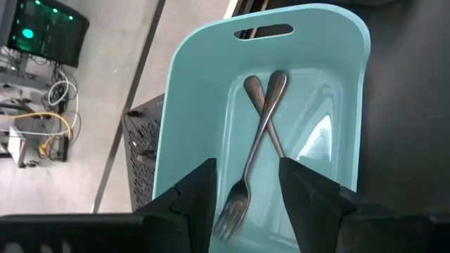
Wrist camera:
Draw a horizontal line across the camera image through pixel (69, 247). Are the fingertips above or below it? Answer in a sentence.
The fingertips appear above pixel (69, 247) in the camera image.
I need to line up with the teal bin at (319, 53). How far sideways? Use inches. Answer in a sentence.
The side offset from the fingertips to the teal bin at (319, 53) works out to 2.4 in right.
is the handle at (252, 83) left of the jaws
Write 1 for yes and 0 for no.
0
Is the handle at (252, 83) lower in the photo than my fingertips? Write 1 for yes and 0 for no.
0.
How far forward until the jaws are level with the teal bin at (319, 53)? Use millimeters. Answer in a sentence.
The axial distance from the jaws to the teal bin at (319, 53) is 87 mm.
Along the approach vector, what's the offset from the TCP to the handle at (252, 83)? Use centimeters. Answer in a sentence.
The approach depth from the fingertips to the handle at (252, 83) is about 13.4 cm.
